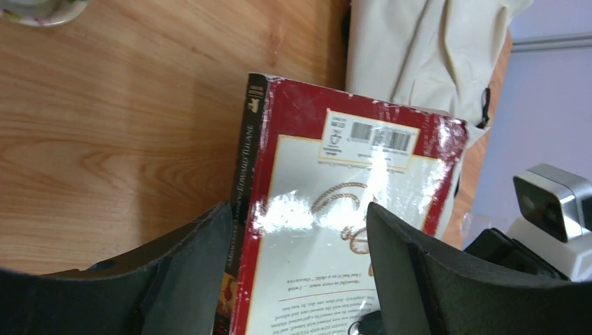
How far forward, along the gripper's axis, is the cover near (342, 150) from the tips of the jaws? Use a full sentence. Along where the gripper points, the separation between its tips and the cover near (342, 150) is 30 mm.
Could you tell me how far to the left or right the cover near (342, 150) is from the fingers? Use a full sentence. Measured sideways from the fingers, the position of the cover near (342, 150) is 23 mm to the right.
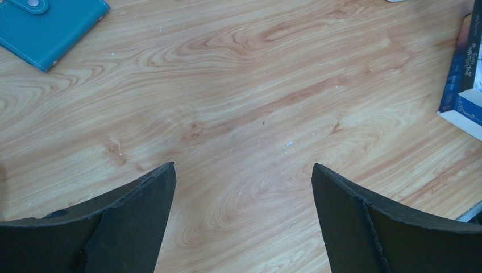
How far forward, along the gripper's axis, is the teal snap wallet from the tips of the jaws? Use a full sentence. Along where the gripper points, the separation between its tips and the teal snap wallet is 176 mm.
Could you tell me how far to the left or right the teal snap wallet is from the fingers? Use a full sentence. Measured sideways from the fingers, the position of the teal snap wallet is 214 mm to the left.
